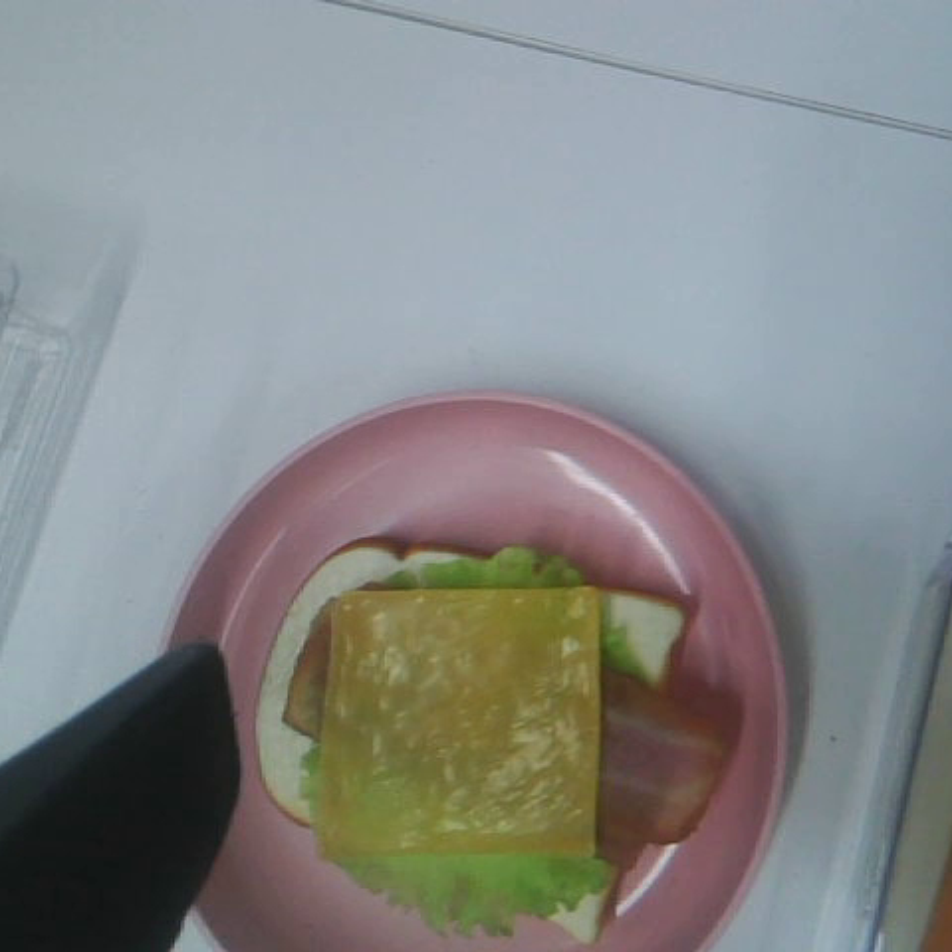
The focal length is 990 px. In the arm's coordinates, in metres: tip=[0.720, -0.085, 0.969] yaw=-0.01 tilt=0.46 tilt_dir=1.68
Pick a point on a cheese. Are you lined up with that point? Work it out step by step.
Cheese: at (461, 718)
Going straight down, the gripper lands at: (618, 588)
Offset right in the image ≈ -0.049 m
Offset up in the image ≈ -0.039 m
Image right, in the arm's axes = (cos(yaw), sin(yaw)) = (cos(-0.01), sin(-0.01)) = (1.000, -0.010)
Image up, in the arm's axes = (-sin(yaw), cos(yaw)) = (0.010, 1.000)
Move = offset right × image right + offset up × image up = -0.049 × (1.000, -0.010) + (-0.039) × (0.010, 1.000) = (-0.049, -0.039) m
New position = tip + move = (0.720, -0.085) + (-0.049, -0.039) = (0.671, -0.124) m
Distance to move = √((-0.049)² + (-0.039)²) = 0.063 m
Lined up (within 0.02 m)? 0.063 ≥ 0.02, so no
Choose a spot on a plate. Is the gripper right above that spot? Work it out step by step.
Plate: at (469, 471)
Going straight down, the gripper lands at: (618, 588)
Offset right in the image ≈ -0.053 m
Offset up in the image ≈ 0.040 m
Image right, in the arm's axes = (cos(yaw), sin(yaw)) = (cos(-0.01), sin(-0.01)) = (1.000, -0.010)
Image up, in the arm's axes = (-sin(yaw), cos(yaw)) = (0.010, 1.000)
Move = offset right × image right + offset up × image up = -0.053 × (1.000, -0.010) + 0.040 × (0.010, 1.000) = (-0.053, 0.041) m
New position = tip + move = (0.720, -0.085) + (-0.053, 0.041) = (0.667, -0.044) m
Distance to move = √((-0.053)² + 0.041²) = 0.067 m
Lined up (within 0.02 m)? 0.067 ≥ 0.02, so no
